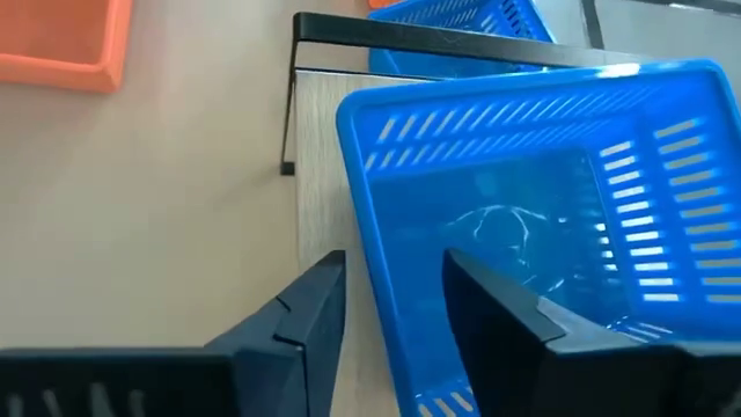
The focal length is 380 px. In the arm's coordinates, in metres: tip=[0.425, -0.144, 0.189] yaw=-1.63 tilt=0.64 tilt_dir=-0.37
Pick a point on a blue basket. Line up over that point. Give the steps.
Blue basket: at (521, 220)
Where the gripper would land: (372, 282)
Error right in the image ≈ 0.080 m
Error up in the image ≈ 0.033 m
Image right, in the arm's axes = (cos(yaw), sin(yaw)) = (cos(-1.63), sin(-1.63)) = (-0.059, -0.998)
Image up, in the arm's axes = (-sin(yaw), cos(yaw)) = (0.998, -0.059)
Move = error right × image right + error up × image up = 0.080 × (-0.059, -0.998) + 0.033 × (0.998, -0.059) = (0.028, -0.082) m
Target = tip + move = (0.425, -0.144) + (0.028, -0.082) = (0.453, -0.226) m
Distance to move = √(0.028² + (-0.082)²) = 0.087 m
Lined up before moving (within 0.02 m)? 0.087 ≥ 0.02, so no
